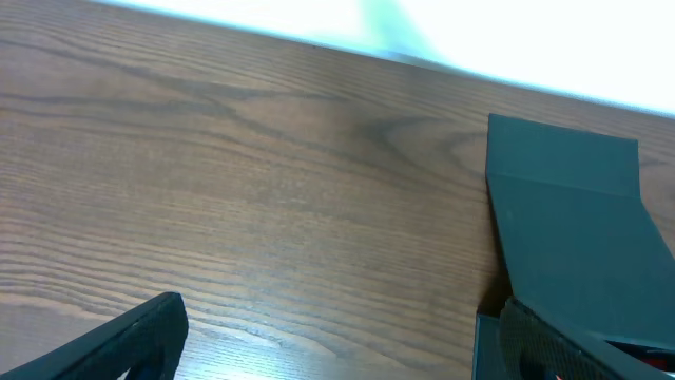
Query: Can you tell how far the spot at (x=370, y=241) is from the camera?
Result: 38.6 centimetres
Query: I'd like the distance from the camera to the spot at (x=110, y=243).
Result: 36.2 centimetres
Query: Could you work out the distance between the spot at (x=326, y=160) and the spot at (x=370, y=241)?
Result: 10.6 centimetres
